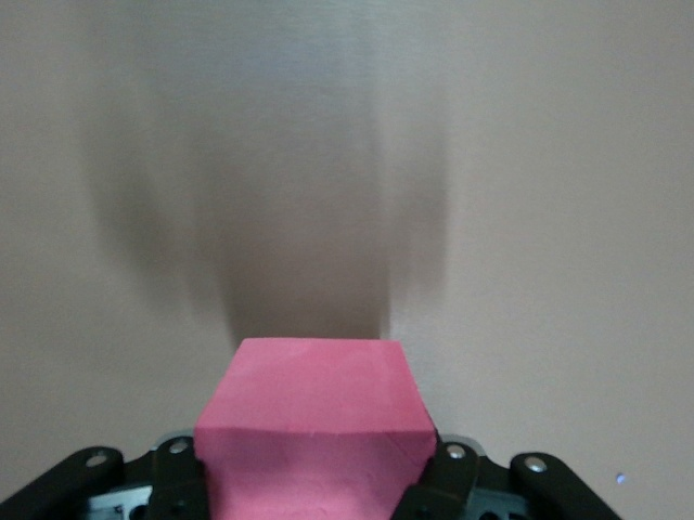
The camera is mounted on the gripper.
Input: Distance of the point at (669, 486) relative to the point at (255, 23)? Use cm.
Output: Straight-line distance, the point at (255, 23) to the point at (669, 486): 29 cm.
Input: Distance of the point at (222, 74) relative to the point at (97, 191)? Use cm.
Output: Straight-line distance, the point at (97, 191) to the point at (222, 74): 7 cm.
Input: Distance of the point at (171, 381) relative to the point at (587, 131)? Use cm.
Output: Straight-line distance, the point at (587, 131) to the point at (171, 381): 21 cm.
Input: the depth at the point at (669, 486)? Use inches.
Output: The point at (669, 486) has a depth from the camera of 9 in.
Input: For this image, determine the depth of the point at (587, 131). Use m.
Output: In camera coordinates, the point at (587, 131) has a depth of 0.17 m.
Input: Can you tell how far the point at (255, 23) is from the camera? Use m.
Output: The range from the camera to the point at (255, 23) is 0.16 m.
